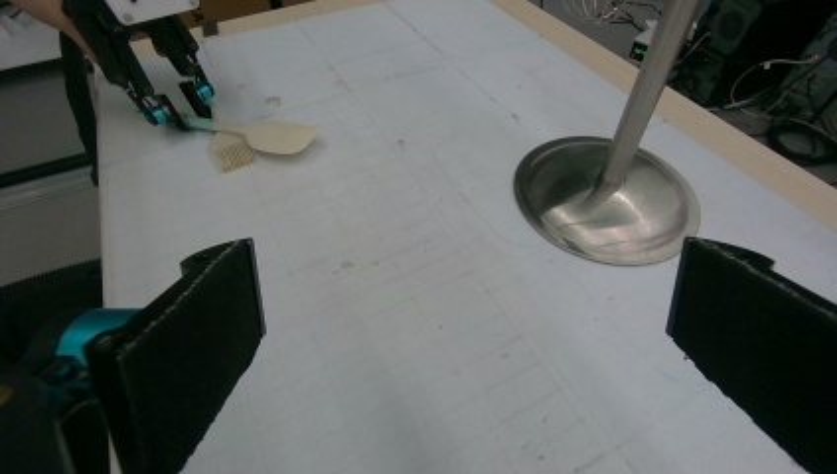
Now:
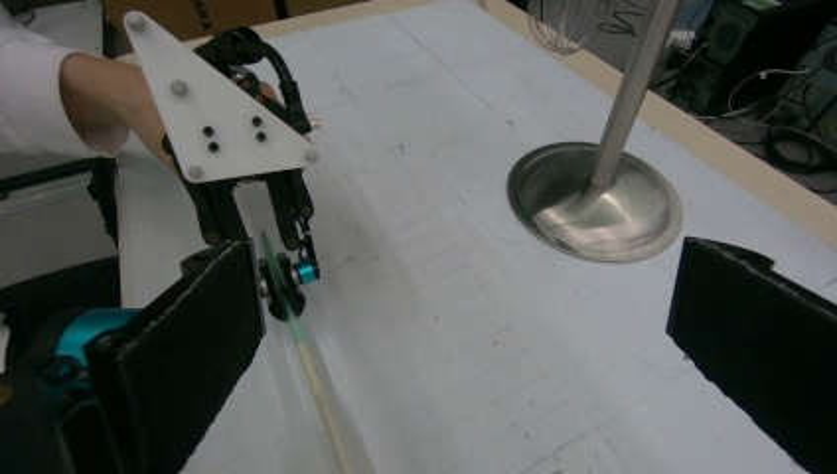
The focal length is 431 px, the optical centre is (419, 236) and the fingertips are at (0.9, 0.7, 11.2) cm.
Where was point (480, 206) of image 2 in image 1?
[486, 205]
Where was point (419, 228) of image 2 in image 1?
[421, 229]
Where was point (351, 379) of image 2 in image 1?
[353, 394]
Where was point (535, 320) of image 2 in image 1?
[547, 329]
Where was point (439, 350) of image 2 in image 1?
[445, 363]
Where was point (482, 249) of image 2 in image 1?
[488, 252]
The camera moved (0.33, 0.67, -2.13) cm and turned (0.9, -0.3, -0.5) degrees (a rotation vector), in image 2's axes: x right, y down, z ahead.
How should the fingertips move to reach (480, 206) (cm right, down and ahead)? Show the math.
In image 1: (486, 205)
Lens distortion: small
Without the rotation = (486, 205) rotated by (-0.9, 0.3, 0.5) degrees = (488, 212)
Parallax in x = 488 - 480 = 8 px, too small to triangulate
Depth ~ 37.1 cm
Right of the camera = (x - centre x) * depth / focal length = (480 - 419) * 37.1 / 431 = 5.3 cm
Down from the camera = (y - centre y) * depth / focal length = (206 - 236) * 37.1 / 431 = -2.6 cm
From the fingertips = (right, down, depth) - fingertips = (5.3, -2.6, 37.1) - (0.9, 0.7, 11.2) = (4.4, -3.3, 25.9) cm
Between the fingers? no
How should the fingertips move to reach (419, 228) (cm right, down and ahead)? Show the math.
In image 1: (421, 229)
Lens distortion: small
Without the rotation = (421, 229) rotated by (-0.9, 0.3, 0.5) degrees = (423, 236)
Parallax in y = 236 - 228 = 8 px, too small to triangulate
Depth ~ 35.6 cm
Right of the camera = (x - centre x) * depth / focal length = (419 - 419) * 35.6 / 431 = 0.0 cm
Down from the camera = (y - centre y) * depth / focal length = (228 - 236) * 35.6 / 431 = -0.7 cm
From the fingertips = (right, down, depth) - fingertips = (0.0, -0.7, 35.6) - (0.9, 0.7, 11.2) = (-0.9, -1.4, 24.4) cm
Between the fingers? no
